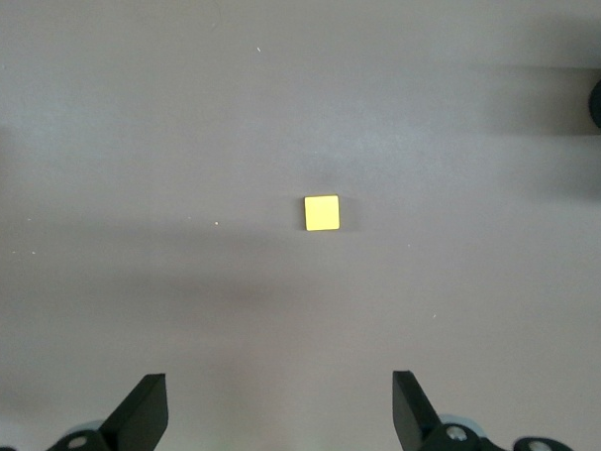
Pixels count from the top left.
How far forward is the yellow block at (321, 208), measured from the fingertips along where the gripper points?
0.415m
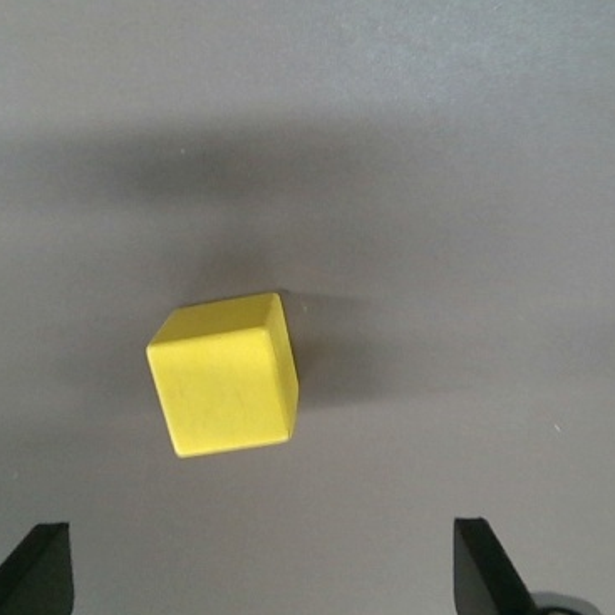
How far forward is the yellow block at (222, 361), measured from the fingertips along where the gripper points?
0.094m
